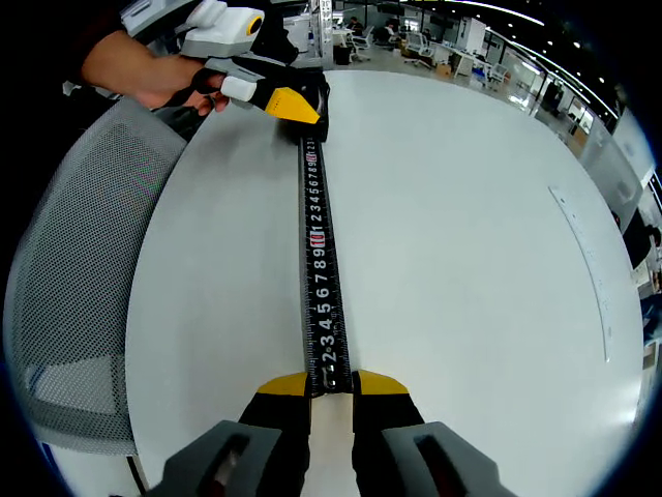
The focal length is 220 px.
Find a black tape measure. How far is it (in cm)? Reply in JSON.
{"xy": [327, 354], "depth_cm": 10.6}
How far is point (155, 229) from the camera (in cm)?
18.3
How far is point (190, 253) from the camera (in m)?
0.167
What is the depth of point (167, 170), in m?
0.247
